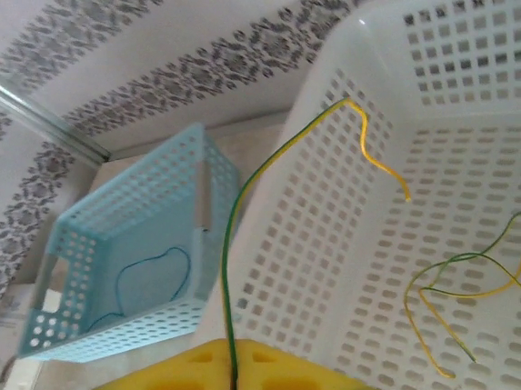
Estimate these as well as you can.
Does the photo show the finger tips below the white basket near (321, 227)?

yes

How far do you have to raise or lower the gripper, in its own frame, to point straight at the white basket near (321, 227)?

down 0.046m

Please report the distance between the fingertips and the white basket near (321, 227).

~0.186m

